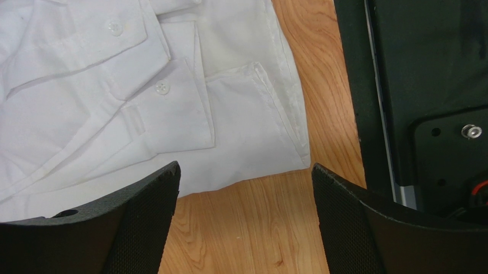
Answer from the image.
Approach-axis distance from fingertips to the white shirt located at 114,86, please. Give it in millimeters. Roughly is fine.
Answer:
Roughly 89mm.
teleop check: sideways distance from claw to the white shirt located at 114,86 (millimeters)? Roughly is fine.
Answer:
114mm to the left.
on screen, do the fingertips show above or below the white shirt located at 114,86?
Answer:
Below.
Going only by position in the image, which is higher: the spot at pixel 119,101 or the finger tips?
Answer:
The spot at pixel 119,101.
